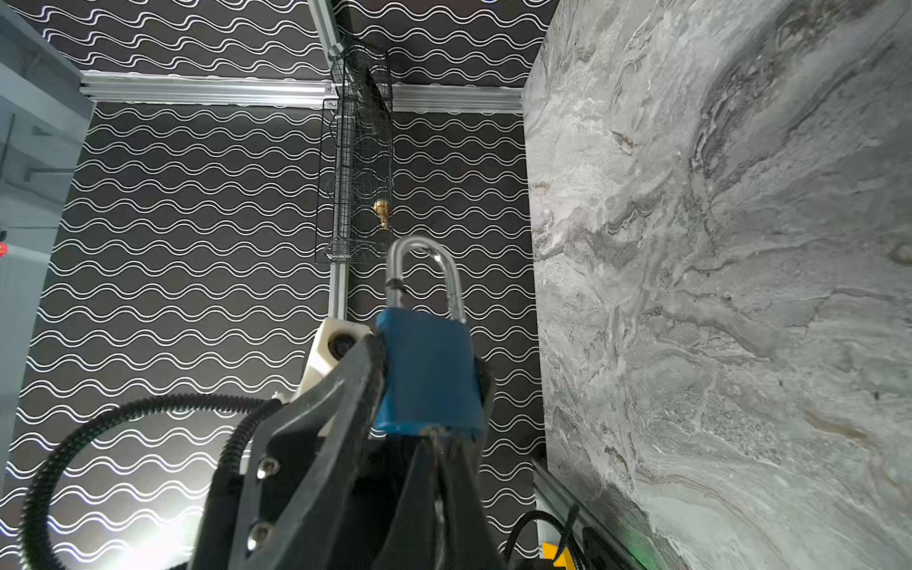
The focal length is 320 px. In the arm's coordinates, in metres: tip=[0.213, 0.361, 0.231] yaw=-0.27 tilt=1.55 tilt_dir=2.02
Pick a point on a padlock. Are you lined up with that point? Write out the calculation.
Padlock: at (432, 398)
Where the gripper would land if lowered vertically: (436, 459)
Error right in the image ≈ 0.005 m
Error up in the image ≈ 0.016 m
Image right, in the arm's axes = (cos(yaw), sin(yaw)) = (cos(-0.27), sin(-0.27)) = (0.964, -0.267)
Image up, in the arm's axes = (-sin(yaw), cos(yaw)) = (0.267, 0.964)
Move = error right × image right + error up × image up = 0.005 × (0.964, -0.267) + 0.016 × (0.267, 0.964) = (0.009, 0.014) m
Target = tip + move = (0.213, 0.361) + (0.009, 0.014) = (0.222, 0.375) m
Length of the move = √(0.009² + 0.014²) = 0.017 m
Lined up (within 0.02 m)? 0.017 < 0.02, so yes
